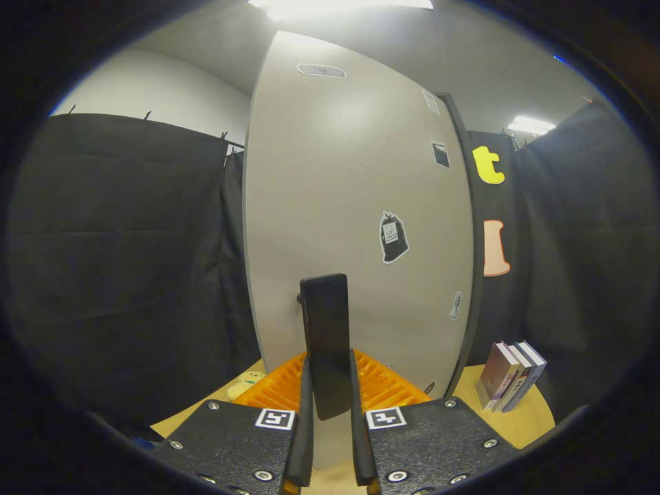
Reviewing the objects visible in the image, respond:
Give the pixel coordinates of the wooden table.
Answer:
[530,419]

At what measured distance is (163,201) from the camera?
86.2cm

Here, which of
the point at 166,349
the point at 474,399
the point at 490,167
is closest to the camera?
the point at 474,399

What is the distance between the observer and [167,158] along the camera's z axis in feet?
2.849

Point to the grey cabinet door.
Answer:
(337, 192)

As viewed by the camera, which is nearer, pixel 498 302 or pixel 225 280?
pixel 498 302

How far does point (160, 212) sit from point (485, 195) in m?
1.651

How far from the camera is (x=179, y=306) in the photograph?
875 mm

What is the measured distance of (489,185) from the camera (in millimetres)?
963

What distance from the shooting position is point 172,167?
2.980 feet

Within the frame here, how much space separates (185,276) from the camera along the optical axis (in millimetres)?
936

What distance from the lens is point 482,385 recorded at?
42.0 centimetres

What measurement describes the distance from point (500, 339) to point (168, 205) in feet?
6.102

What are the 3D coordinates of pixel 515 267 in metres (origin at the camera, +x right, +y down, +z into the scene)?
(0.945, 0.103, 0.860)

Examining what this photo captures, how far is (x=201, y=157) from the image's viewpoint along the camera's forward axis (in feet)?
3.540

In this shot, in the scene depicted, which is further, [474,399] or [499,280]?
[499,280]

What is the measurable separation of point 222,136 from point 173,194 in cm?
64.0

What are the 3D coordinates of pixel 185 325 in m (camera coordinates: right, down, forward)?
(-0.714, 0.427, 0.873)

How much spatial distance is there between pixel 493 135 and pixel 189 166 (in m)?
1.848
